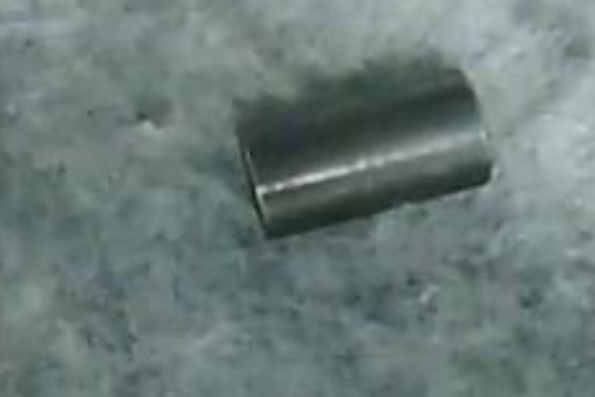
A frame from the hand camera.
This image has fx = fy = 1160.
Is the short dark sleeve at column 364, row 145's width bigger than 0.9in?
yes
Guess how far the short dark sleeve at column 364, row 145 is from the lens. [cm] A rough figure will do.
16cm
